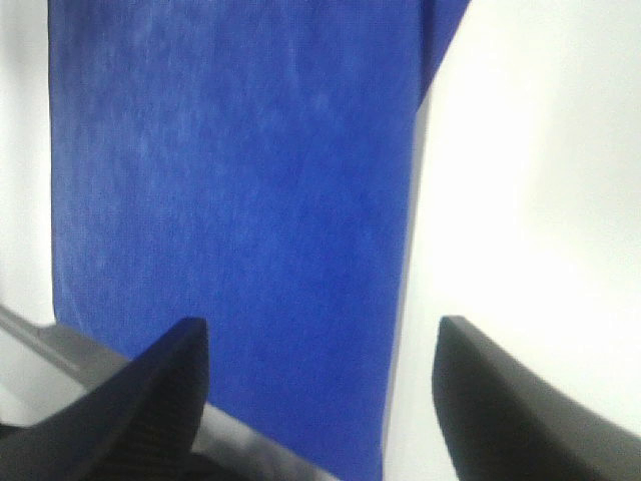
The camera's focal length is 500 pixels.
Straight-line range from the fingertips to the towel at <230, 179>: 0.23 m.
